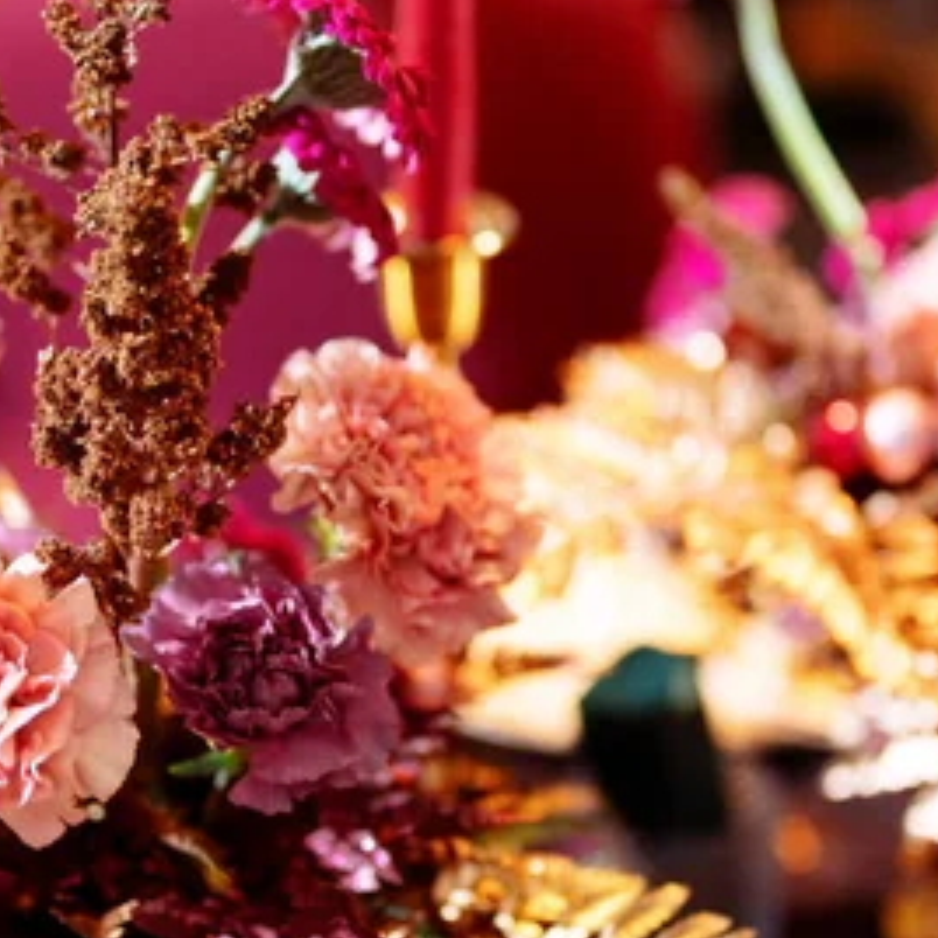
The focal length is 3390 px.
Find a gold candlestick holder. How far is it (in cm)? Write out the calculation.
Pixel: (446, 281)
Endpoints: (404, 351), (498, 201)
Apparent size = √((498 - 404)² + (351 - 201)²) = 177 px
Real size ≈ 4.8 cm
Distance = focal length · real size / apparent size = 3390 · 4.8 / 177 = 91.9 cm
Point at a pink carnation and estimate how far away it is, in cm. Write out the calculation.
Pixel: (404, 495)
Endpoints: (334, 341), (470, 638)
Apparent size = √((470 - 334)² + (638 - 341)²) = 327 px
Real size ≈ 7.7 cm
Distance = focal length · real size / apparent size = 3390 · 7.7 / 327 = 79.8 cm
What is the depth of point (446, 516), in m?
0.800
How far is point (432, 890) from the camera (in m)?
0.834
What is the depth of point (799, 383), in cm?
98.6
